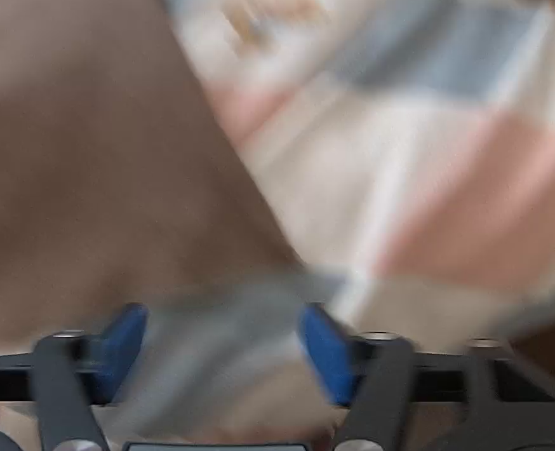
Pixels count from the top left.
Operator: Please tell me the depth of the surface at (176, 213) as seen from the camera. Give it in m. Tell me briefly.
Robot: Close to 0.283 meters.
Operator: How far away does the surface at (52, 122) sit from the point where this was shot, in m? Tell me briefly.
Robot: 0.307 meters, roughly.
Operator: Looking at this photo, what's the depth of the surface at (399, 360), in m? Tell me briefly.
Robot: The surface at (399, 360) sits about 0.089 meters away.
